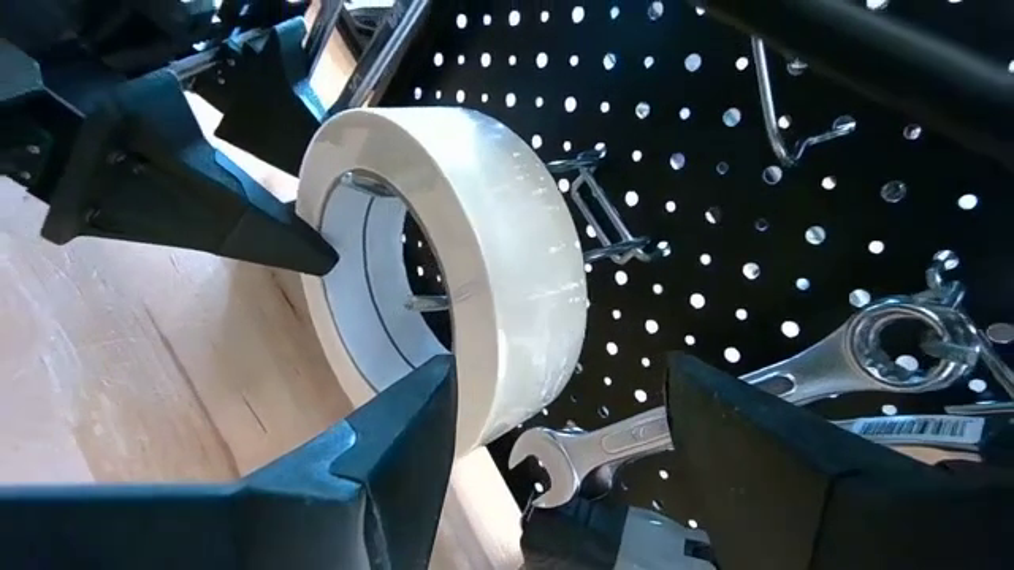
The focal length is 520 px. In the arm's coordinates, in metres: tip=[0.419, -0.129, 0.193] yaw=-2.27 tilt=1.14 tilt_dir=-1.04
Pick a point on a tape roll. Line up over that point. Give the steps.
Tape roll: at (452, 171)
Going straight down, the gripper lands at: (493, 417)
Gap right in the image: about -0.031 m
Gap up in the image: about 0.046 m
Image right, in the arm's axes = (cos(yaw), sin(yaw)) = (cos(-2.27), sin(-2.27)) = (-0.644, -0.765)
Image up, in the arm's axes = (-sin(yaw), cos(yaw)) = (0.765, -0.644)
Move = gap right * image right + gap up * image up = -0.031 * (-0.644, -0.765) + 0.046 * (0.765, -0.644) = (0.055, -0.006) m
New position = tip + move = (0.419, -0.129) + (0.055, -0.006) = (0.474, -0.135) m
Distance to move = sqrt(0.055^2 + (-0.006)^2) = 0.055 m
Lined up before moving (within 0.02 m)? 0.055 >= 0.02, so no
